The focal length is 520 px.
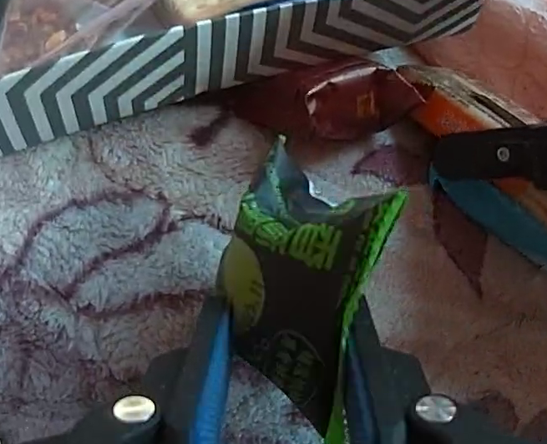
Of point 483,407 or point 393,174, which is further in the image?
point 393,174

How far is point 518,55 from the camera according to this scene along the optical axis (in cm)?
23.8

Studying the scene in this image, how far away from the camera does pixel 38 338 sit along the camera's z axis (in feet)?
0.451

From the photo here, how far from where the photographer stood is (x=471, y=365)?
16.5 cm

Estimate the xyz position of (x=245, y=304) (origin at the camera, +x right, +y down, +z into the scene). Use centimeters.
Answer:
(-0.6, 1.9, 11.7)

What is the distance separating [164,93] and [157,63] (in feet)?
0.054

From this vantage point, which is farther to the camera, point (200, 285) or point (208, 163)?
point (208, 163)

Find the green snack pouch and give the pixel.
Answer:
(302, 290)

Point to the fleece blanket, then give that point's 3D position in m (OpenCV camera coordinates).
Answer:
[22,315], at (-0.075, 0.030, 0.141)

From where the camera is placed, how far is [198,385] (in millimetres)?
88

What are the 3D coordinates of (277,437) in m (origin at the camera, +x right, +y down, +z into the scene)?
(0.001, 0.060, 0.134)

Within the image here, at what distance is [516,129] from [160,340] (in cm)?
13.3

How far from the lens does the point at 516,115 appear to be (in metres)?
0.213

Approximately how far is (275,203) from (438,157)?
101 millimetres

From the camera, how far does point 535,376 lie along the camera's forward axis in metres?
0.169

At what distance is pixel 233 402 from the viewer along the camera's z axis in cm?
13.8

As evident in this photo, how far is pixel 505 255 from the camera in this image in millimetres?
201

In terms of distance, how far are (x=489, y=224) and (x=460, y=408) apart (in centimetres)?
13.5

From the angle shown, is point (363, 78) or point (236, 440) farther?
point (363, 78)
